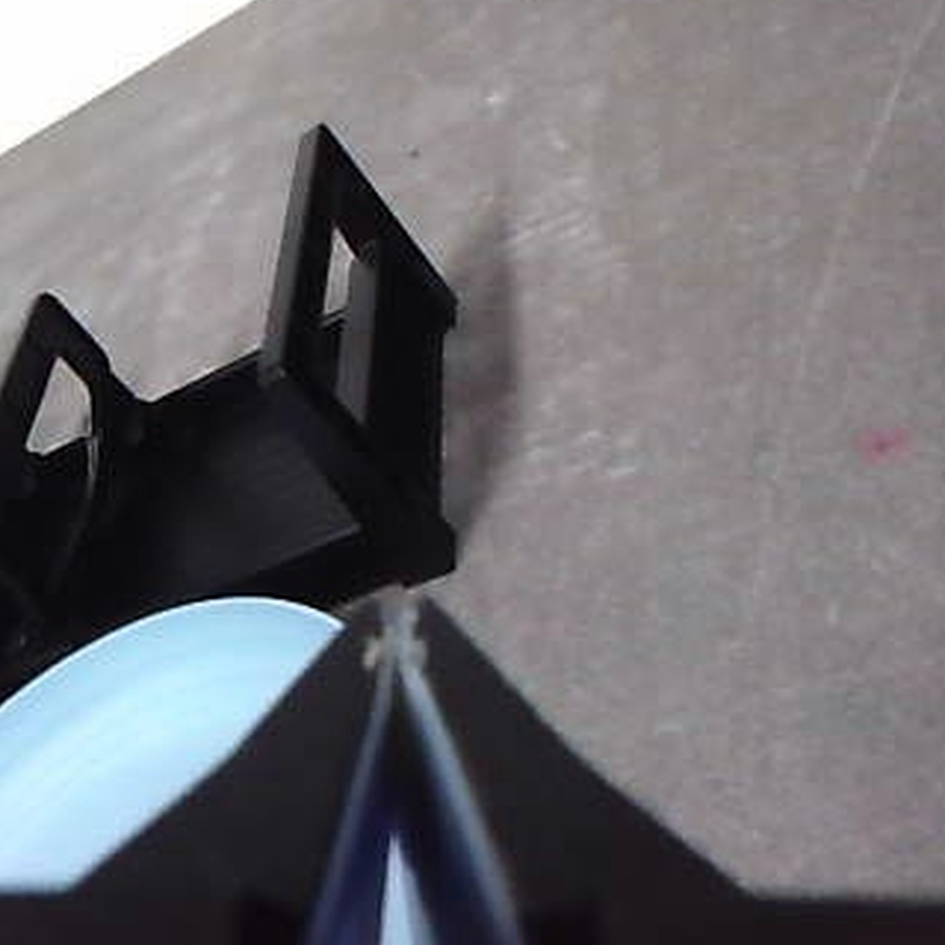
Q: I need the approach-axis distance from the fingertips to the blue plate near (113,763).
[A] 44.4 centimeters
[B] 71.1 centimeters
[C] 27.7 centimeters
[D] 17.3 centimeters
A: [D]
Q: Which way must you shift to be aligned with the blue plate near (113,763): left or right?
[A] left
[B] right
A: [A]
